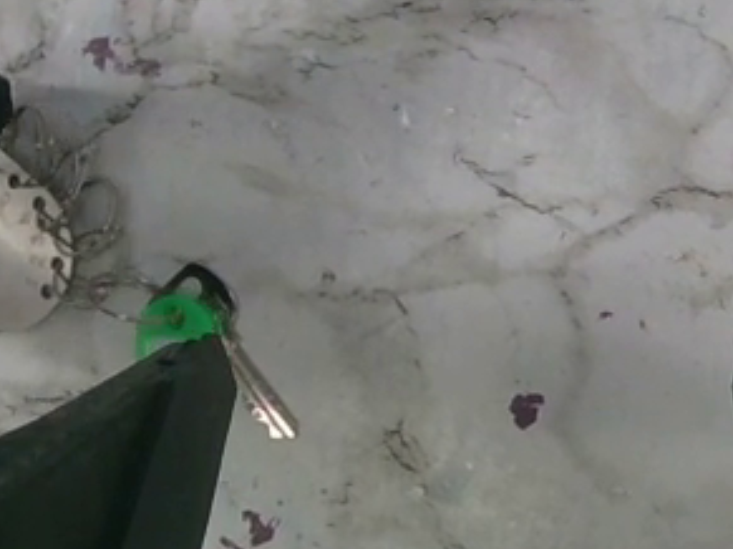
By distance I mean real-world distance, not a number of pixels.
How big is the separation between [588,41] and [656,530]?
11.7cm

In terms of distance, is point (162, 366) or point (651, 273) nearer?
point (162, 366)

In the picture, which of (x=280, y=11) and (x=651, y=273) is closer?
(x=651, y=273)

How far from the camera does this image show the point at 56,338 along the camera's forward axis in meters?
0.289

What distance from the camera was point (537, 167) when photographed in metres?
0.235

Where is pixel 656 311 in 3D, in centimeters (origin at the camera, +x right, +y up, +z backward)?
(6.8, -0.9, -22.5)

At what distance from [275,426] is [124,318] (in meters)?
0.053

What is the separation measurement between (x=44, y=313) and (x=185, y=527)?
0.169m

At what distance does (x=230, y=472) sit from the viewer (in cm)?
26.9

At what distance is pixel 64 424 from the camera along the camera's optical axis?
114 mm

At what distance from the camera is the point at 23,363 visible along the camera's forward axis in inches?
11.56

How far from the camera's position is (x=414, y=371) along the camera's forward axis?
249mm

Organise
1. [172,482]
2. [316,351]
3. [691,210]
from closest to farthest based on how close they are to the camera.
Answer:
[172,482] < [691,210] < [316,351]

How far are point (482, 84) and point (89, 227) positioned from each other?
0.385 ft

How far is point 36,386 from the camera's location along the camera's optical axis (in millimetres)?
292

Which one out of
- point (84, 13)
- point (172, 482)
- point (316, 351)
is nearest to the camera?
point (172, 482)

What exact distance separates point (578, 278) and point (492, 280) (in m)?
0.021

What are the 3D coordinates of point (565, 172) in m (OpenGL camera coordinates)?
(0.048, 0.025, -0.233)

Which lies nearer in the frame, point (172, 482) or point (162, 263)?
point (172, 482)

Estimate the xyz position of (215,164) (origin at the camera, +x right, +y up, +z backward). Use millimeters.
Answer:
(-39, 29, -269)

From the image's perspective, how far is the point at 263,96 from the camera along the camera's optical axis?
26.3 centimetres

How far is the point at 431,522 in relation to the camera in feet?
0.813

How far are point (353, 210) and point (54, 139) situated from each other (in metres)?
0.092
